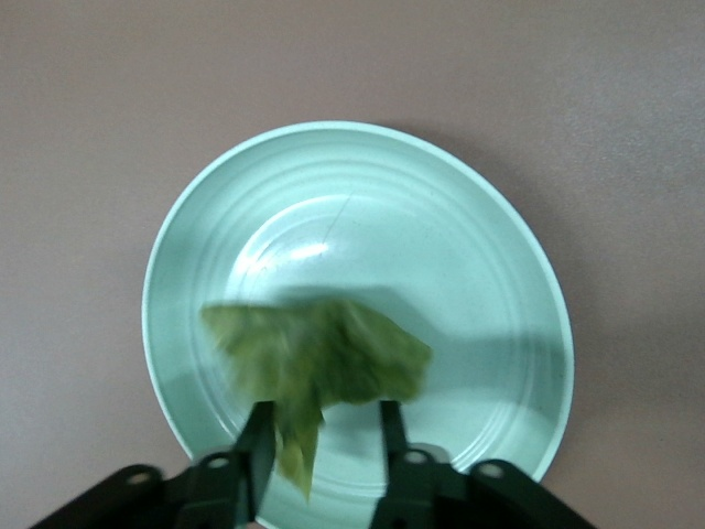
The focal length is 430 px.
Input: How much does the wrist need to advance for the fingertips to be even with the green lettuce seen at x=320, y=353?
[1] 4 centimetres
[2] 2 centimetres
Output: [2]
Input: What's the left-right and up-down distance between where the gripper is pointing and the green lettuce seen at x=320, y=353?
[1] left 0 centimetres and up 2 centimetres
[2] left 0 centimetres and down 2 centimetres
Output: [1]
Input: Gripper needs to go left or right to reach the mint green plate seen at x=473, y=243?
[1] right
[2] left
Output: [1]
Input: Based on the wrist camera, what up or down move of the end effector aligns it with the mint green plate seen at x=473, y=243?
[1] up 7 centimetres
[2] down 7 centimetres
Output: [1]
